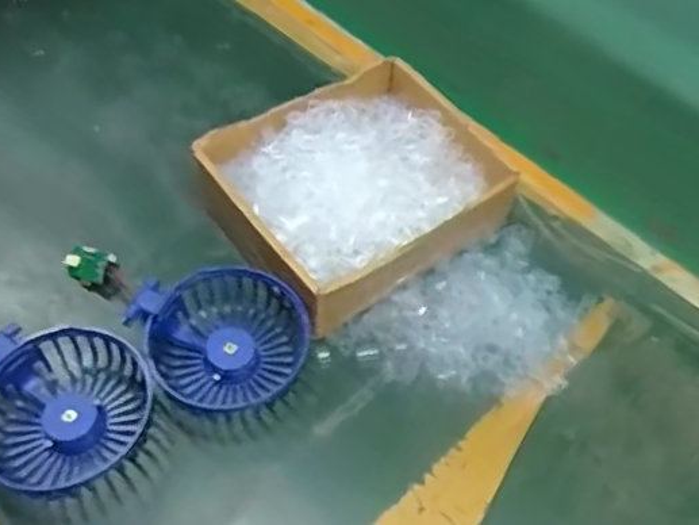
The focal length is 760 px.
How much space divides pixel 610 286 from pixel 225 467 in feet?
0.885

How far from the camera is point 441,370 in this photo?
1.485 ft

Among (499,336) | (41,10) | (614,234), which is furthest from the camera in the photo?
(41,10)

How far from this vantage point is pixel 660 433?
433 millimetres

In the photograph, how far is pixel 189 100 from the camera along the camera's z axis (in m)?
0.557

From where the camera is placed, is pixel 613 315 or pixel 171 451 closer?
pixel 171 451

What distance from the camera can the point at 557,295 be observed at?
0.483 meters

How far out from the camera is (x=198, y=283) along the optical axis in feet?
1.487

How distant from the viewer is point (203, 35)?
584mm

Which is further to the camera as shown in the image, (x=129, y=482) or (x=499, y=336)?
(x=499, y=336)

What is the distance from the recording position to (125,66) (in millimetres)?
585

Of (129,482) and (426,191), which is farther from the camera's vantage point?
(426,191)

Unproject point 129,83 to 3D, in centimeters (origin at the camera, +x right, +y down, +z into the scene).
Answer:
(-16.5, -13.4, 57.6)

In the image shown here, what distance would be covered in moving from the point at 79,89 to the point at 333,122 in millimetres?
210

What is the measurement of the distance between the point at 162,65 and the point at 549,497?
0.409 metres

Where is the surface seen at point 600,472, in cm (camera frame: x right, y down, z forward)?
(14.3, 11.9, 42.3)

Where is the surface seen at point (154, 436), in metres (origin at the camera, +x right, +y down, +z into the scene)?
(-0.108, 0.097, 0.427)

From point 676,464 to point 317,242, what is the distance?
243 millimetres

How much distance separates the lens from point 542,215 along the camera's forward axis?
0.517 meters

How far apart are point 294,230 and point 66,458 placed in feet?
0.570

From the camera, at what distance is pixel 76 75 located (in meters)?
0.585

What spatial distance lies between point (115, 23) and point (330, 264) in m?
0.308

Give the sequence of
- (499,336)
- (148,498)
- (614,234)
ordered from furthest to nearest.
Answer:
1. (614,234)
2. (499,336)
3. (148,498)
